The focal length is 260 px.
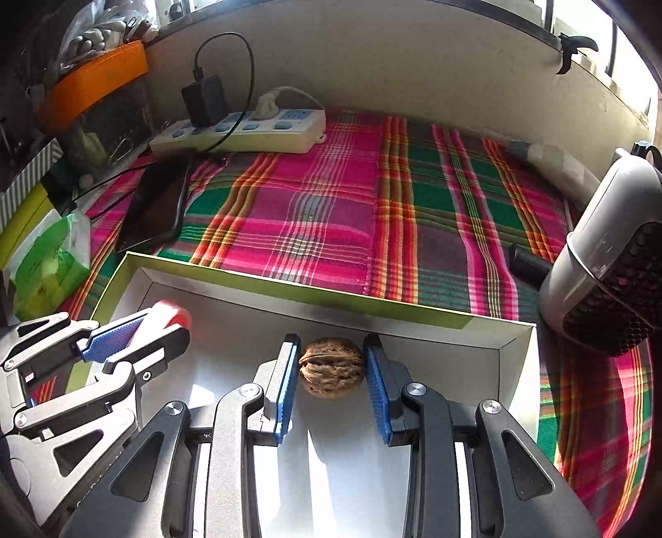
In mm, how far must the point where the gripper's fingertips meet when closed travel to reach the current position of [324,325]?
13

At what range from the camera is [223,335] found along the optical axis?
13.5 centimetres

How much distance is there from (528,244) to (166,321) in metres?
0.27

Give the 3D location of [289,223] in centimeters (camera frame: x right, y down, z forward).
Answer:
(-2.9, -4.0, 18.3)

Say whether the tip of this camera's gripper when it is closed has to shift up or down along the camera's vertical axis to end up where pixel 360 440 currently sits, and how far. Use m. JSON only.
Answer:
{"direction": "down", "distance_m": 0.041}

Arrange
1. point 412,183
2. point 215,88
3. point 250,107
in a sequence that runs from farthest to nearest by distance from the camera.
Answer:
point 250,107, point 215,88, point 412,183

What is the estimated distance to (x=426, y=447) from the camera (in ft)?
0.17

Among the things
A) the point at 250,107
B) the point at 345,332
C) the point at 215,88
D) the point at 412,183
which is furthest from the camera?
the point at 250,107

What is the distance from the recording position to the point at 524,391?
8.5 cm

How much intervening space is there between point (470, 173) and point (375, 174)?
11.1 cm

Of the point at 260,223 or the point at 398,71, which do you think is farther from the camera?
the point at 398,71

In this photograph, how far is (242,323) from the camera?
0.14 metres

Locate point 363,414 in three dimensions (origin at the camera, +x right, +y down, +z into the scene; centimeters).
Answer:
(1.7, 6.7, 11.1)

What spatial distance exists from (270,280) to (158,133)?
0.48 m

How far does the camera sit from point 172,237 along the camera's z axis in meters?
0.18

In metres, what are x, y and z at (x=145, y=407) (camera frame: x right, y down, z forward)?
(-0.111, 0.078, 0.109)

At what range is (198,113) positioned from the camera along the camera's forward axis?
0.793 ft

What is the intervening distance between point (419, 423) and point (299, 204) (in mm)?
172

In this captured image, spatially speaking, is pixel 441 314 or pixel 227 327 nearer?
pixel 441 314

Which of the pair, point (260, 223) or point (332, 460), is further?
point (260, 223)

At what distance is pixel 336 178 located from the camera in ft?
0.71

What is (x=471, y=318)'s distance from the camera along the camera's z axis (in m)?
0.10

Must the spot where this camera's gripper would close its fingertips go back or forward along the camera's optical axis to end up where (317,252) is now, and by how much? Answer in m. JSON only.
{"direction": "forward", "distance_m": 0.039}

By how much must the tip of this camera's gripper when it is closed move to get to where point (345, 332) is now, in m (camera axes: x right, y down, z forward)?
(0.008, -0.007, 0.004)

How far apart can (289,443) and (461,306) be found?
0.13 m

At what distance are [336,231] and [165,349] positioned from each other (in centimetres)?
13.2

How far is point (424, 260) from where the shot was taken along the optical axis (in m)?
0.16
